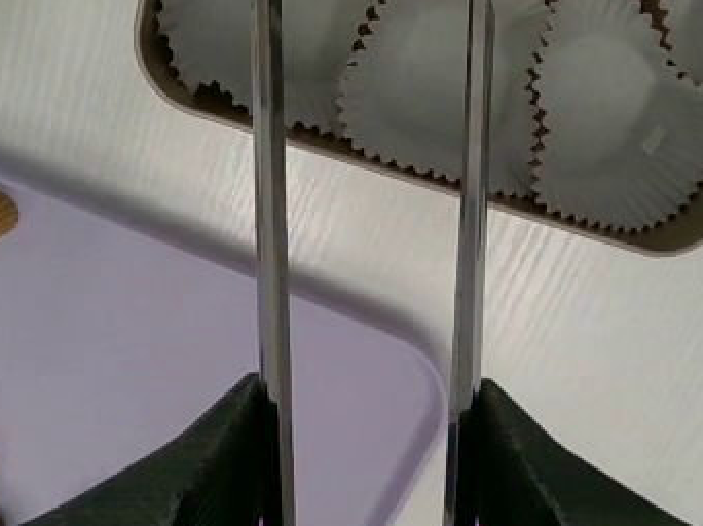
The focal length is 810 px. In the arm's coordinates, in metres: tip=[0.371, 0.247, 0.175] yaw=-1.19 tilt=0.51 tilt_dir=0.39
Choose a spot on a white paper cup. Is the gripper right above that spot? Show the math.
White paper cup: pixel (634, 134)
Where the gripper would land: (377, 188)
Offset right in the picture ≈ 0.092 m
Offset up in the picture ≈ 0.022 m
Picture right, in the arm's axes = (cos(yaw), sin(yaw)) = (cos(-1.19), sin(-1.19)) = (0.372, -0.928)
Picture up, in the arm's axes = (-sin(yaw), cos(yaw)) = (0.928, 0.372)
Move = offset right × picture right + offset up × picture up = 0.092 × (0.372, -0.928) + 0.022 × (0.928, 0.372) = (0.055, -0.077) m
Goal = tip + move = (0.371, 0.247) + (0.055, -0.077) = (0.426, 0.170) m
Length of the move = √(0.055² + (-0.077)²) = 0.095 m
Lined up (within 0.02 m)? 0.095 ≥ 0.02, so no
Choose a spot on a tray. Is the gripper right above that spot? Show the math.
Tray: pixel (95, 333)
Where the gripper would land: (377, 188)
Offset right in the picture ≈ -0.111 m
Offset up in the picture ≈ -0.060 m
Picture right, in the arm's axes = (cos(yaw), sin(yaw)) = (cos(-1.19), sin(-1.19)) = (0.372, -0.928)
Picture up, in the arm's axes = (-sin(yaw), cos(yaw)) = (0.928, 0.372)
Move = offset right × picture right + offset up × picture up = -0.111 × (0.372, -0.928) + (-0.060) × (0.928, 0.372) = (-0.097, 0.081) m
Goal = tip + move = (0.371, 0.247) + (-0.097, 0.081) = (0.274, 0.328) m
Length of the move = √((-0.097)² + 0.081²) = 0.126 m
Lined up (within 0.02 m)? 0.126 ≥ 0.02, so no
